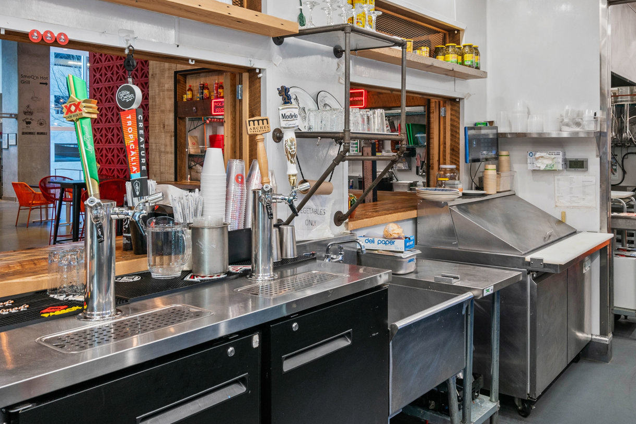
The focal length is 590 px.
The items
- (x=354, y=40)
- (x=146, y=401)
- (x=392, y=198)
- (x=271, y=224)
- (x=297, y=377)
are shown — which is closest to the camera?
(x=146, y=401)

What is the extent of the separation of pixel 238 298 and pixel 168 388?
44 centimetres

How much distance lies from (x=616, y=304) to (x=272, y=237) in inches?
139

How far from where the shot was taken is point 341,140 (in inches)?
115

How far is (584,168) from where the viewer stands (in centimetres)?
460

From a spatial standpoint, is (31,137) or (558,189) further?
(31,137)

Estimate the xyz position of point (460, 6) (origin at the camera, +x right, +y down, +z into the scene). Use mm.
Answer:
(1145, -1643, 4530)

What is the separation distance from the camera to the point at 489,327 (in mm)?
3195

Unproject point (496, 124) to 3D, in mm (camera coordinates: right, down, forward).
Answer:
(1512, -748, 4859)

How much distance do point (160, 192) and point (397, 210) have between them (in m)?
2.00

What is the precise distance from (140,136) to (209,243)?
1.44ft

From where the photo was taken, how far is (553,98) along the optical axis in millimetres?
4650

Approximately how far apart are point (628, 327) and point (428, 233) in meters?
2.35

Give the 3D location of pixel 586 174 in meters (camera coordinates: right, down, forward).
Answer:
(2.14, -0.31, 4.58)

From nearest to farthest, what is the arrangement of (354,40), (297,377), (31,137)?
(297,377) < (354,40) < (31,137)

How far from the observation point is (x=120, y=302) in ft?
6.03

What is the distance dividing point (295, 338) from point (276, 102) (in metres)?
1.49

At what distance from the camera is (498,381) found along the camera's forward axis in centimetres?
313

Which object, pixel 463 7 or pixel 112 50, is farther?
pixel 463 7

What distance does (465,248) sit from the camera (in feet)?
11.5

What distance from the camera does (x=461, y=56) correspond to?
14.1 feet

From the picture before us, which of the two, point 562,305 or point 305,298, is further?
point 562,305

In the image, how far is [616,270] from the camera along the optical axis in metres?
4.59
